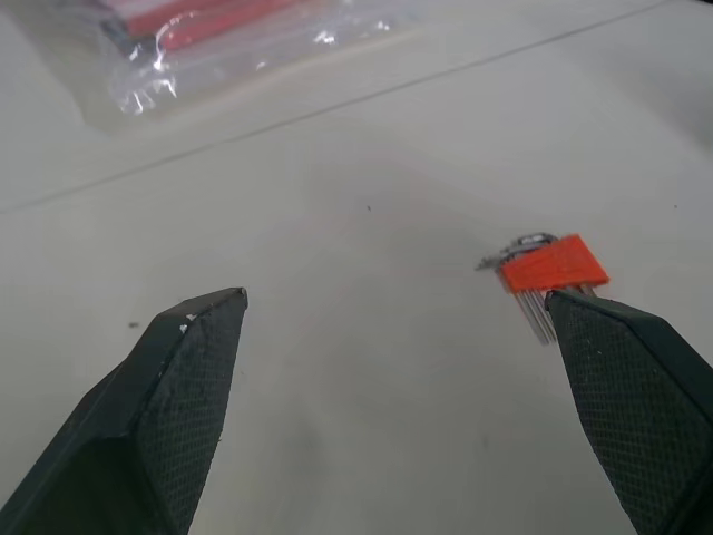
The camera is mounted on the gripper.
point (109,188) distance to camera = 23.5 centimetres
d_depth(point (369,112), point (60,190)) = 5.8 centimetres
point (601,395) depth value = 7.9 centimetres
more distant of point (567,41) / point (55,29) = point (567,41)
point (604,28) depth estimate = 38.9 centimetres
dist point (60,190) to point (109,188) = 2.5 centimetres
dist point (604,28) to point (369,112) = 26.3 centimetres
